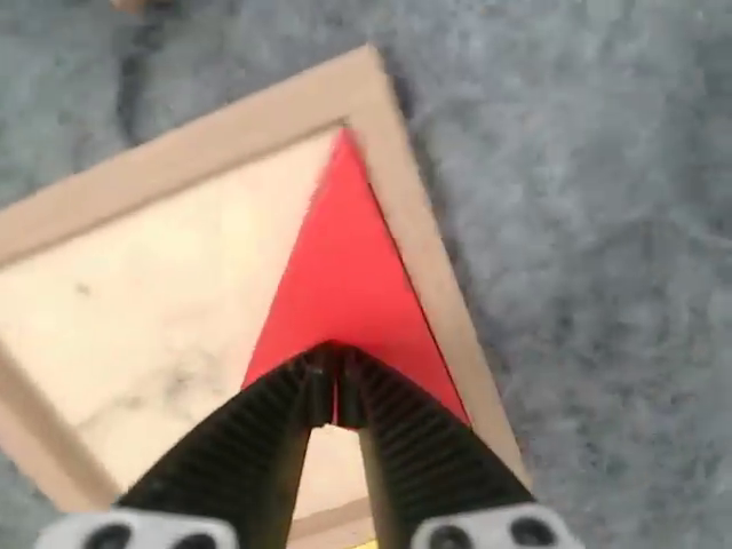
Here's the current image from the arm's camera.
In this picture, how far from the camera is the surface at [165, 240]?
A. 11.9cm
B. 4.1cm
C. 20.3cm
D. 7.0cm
A.
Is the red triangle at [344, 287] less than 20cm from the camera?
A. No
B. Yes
B.
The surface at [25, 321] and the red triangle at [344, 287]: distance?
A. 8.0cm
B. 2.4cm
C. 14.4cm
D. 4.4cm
A.
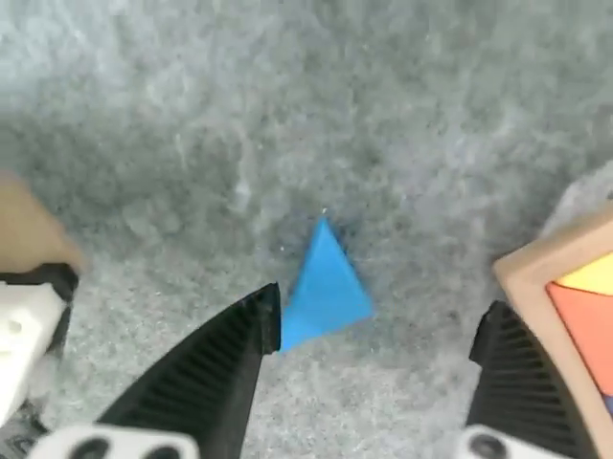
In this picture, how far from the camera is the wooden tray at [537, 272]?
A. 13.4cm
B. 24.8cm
A.
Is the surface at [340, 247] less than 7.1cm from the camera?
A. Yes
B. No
B.
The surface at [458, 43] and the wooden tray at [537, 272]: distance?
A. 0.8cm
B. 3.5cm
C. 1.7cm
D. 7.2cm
D.
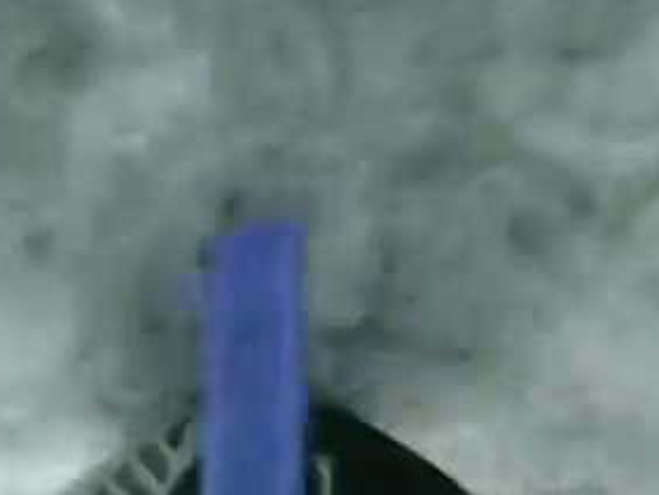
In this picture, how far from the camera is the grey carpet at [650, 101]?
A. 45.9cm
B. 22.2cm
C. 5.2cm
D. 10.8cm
D.
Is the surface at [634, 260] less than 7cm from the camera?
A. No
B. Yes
A.
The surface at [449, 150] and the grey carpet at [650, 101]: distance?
2.0cm.
